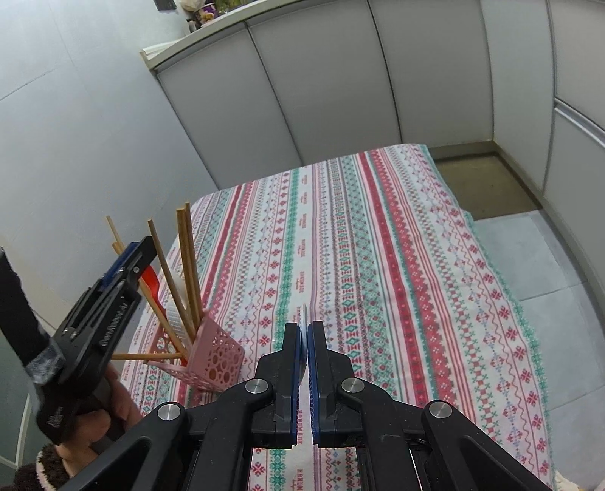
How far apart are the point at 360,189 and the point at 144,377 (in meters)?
0.516

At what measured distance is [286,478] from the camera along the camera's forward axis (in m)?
0.222

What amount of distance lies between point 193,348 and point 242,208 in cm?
39.5

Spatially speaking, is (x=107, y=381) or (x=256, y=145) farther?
(x=256, y=145)

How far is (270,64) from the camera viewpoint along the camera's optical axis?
2.530ft

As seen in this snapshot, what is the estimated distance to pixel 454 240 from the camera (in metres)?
0.367

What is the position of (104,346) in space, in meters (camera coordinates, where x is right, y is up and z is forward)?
(-0.117, -0.055, 0.122)

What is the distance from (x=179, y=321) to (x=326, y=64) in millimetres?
899

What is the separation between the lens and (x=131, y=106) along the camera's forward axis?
66.2 centimetres

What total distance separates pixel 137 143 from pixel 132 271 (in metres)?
0.747

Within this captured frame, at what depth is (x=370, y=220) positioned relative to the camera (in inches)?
17.74

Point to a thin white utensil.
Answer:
[304,321]

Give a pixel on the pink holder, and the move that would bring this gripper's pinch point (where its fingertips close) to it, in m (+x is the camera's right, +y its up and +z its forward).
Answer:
[215, 358], offset (-0.103, -0.086, 0.157)

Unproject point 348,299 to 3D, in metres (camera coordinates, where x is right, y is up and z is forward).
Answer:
(0.060, -0.063, 0.356)

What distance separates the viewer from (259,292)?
16.62 inches

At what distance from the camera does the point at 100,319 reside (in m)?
0.125

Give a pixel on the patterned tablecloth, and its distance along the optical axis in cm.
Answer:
(378, 245), 41.0 cm

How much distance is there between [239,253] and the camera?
0.495 metres

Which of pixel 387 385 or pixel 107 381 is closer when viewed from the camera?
pixel 107 381

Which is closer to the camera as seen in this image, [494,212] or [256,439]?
[256,439]
